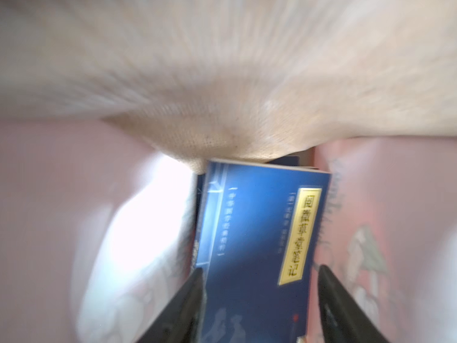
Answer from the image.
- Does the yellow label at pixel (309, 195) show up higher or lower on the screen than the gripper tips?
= higher
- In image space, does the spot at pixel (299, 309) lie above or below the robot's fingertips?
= below
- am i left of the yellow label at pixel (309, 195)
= yes
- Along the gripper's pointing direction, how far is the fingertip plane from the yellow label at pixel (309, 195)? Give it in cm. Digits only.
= 7.2
